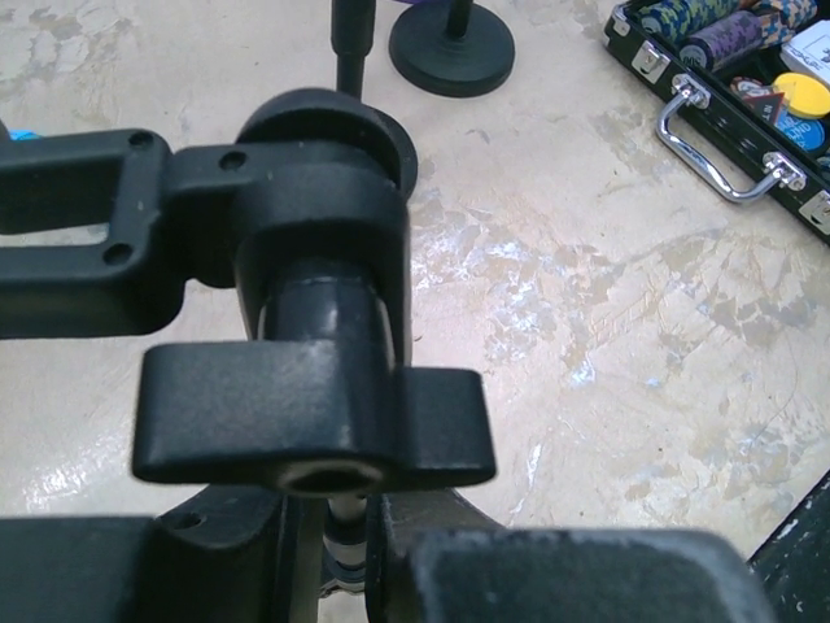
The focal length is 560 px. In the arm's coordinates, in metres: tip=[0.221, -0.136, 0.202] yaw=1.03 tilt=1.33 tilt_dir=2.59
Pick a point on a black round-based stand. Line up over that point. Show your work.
Black round-based stand: pixel (450, 48)
Going straight down, the gripper lands at: (347, 407)
Gap right in the picture ≈ 0.079 m
Gap up in the picture ≈ 0.371 m
Picture right, in the arm's axes = (cos(yaw), sin(yaw)) = (cos(1.03), sin(1.03)) = (0.515, 0.857)
Picture up, in the arm's axes = (-sin(yaw), cos(yaw)) = (-0.857, 0.515)
Move = gap right · picture right + gap up · picture up = 0.079 · (0.515, 0.857) + 0.371 · (-0.857, 0.515) = (-0.277, 0.259) m
Target = tip + move = (0.221, -0.136) + (-0.277, 0.259) = (-0.056, 0.123) m
Length of the move = √((-0.277)² + 0.259²) = 0.379 m
Already lined up (within 0.02 m)? 0.379 ≥ 0.02, so no
